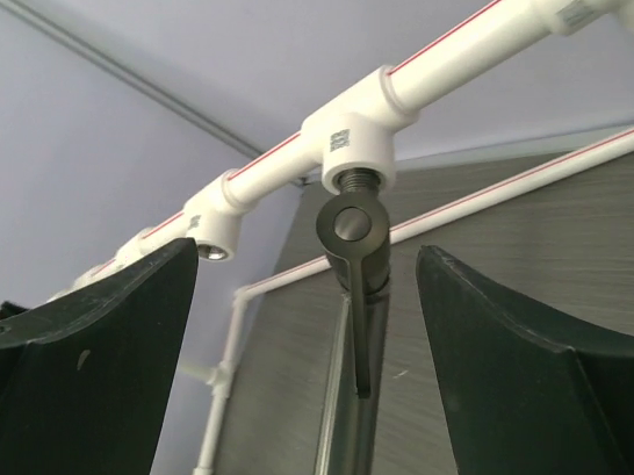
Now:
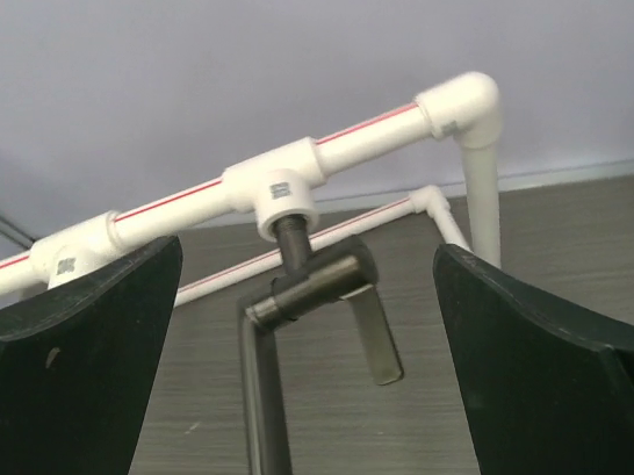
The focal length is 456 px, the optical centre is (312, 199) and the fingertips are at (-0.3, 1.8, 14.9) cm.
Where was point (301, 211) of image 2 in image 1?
[360, 165]
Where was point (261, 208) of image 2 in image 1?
[324, 163]
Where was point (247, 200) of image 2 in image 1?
[320, 153]
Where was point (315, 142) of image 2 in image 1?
[388, 72]
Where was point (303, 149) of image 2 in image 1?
[371, 84]
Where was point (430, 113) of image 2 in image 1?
out of view
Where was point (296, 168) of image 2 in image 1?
[362, 110]
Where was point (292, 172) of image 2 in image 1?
[357, 116]
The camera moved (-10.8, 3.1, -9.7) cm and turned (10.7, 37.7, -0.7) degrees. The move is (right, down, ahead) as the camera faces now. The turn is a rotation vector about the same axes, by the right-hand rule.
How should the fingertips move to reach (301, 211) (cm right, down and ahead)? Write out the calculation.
Match in image 1: (360, 165)
Lens distortion: small
Without the rotation = (360, 165) rotated by (-10.7, -37.7, 0.7) degrees = (29, 254)
Disparity in x = 29 - 301 = -272 px
Pixels from centre = 29 - 312 = -283 px
Depth = (focal length * move right - pixels from centre * move ahead) / disparity = (456 * (-10.8) - (-283) * (-9.7)) / (-272) = (-4924.8 - 2745.1) / (-272) = -7669.9 / (-272) = 28.2 cm
Right of the camera = (x - centre x) * depth / focal length = (301 - 312) * 28.2 / 456 = -0.7 cm
Down from the camera = (y - centre y) * depth / focal length = (211 - 199) * 28.2 / 456 = 0.7 cm
From the fingertips = (right, down, depth) - fingertips = (-0.7, 0.7, 28.2) - (-0.3, 1.8, 14.9) = (-0.4, -1.1, 13.3) cm
Would the fingertips close on that exact spot? no
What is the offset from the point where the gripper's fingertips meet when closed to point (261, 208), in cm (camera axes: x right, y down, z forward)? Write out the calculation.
Match in image 1: (324, 163)
Lens distortion: small
Without the rotation = (324, 163) rotated by (-10.7, -37.7, 0.7) degrees = (-23, 252)
Disparity in x = -23 - 261 = -284 px
Pixels from centre = -23 - 312 = -335 px
Depth = (focal length * move right - pixels from centre * move ahead) / disparity = (456 * (-10.8) - (-335) * (-9.7)) / (-284) = (-4924.8 - 3249.5) / (-284) = -8174.3 / (-284) = 28.8 cm
Right of the camera = (x - centre x) * depth / focal length = (261 - 312) * 28.8 / 456 = -3.2 cm
Down from the camera = (y - centre y) * depth / focal length = (208 - 199) * 28.8 / 456 = 0.6 cm
From the fingertips = (right, down, depth) - fingertips = (-3.2, 0.6, 28.8) - (-0.3, 1.8, 14.9) = (-2.9, -1.2, 13.9) cm
Would the fingertips close on that exact spot? no
